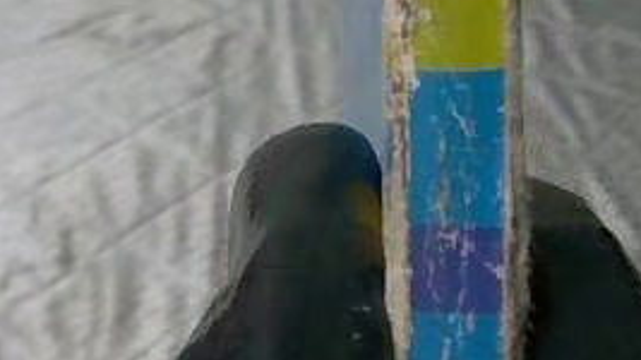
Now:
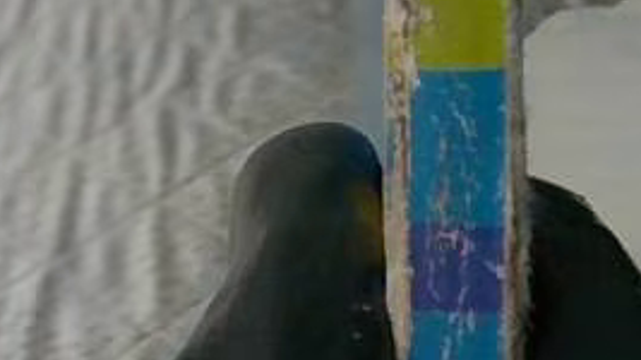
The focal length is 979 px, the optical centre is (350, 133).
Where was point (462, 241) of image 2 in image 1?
moved
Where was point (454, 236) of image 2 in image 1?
moved
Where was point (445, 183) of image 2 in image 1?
moved
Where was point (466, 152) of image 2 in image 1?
moved
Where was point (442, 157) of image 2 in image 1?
moved
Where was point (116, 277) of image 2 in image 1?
hidden
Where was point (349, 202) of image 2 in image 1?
on the gripper
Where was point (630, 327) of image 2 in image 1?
on the gripper
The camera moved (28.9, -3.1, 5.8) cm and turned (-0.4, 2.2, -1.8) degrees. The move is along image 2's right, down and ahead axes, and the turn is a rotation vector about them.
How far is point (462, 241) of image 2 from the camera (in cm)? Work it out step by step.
In image 1: it moved, so can't triangulate
Depth by eye: about 6.3 cm
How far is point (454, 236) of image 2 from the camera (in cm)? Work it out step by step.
In image 1: it moved, so can't triangulate
Depth by eye: about 6.3 cm
